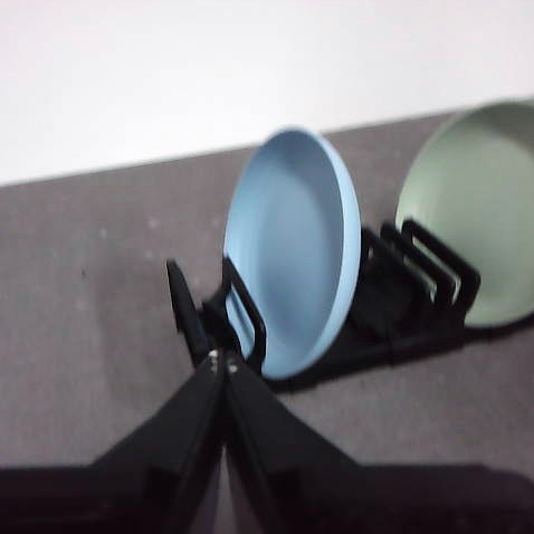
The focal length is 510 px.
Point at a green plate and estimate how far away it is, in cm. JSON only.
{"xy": [488, 182], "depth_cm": 47.7}
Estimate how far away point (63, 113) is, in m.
0.76
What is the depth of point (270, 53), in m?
0.80
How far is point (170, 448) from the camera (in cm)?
8.4
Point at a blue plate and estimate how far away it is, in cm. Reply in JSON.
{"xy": [293, 238], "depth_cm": 42.7}
